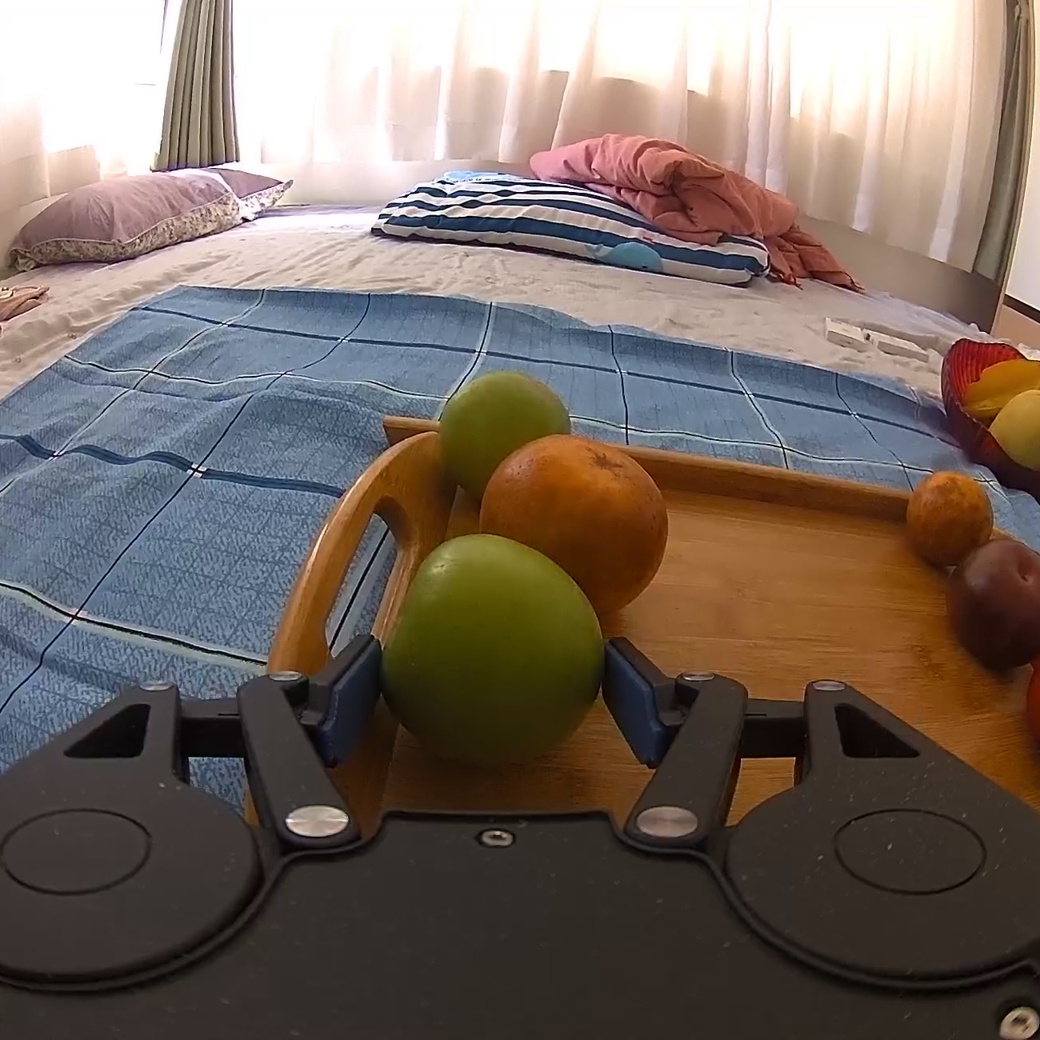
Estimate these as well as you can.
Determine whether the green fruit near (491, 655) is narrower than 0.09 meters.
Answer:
yep
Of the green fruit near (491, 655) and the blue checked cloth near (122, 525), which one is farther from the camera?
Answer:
blue checked cloth
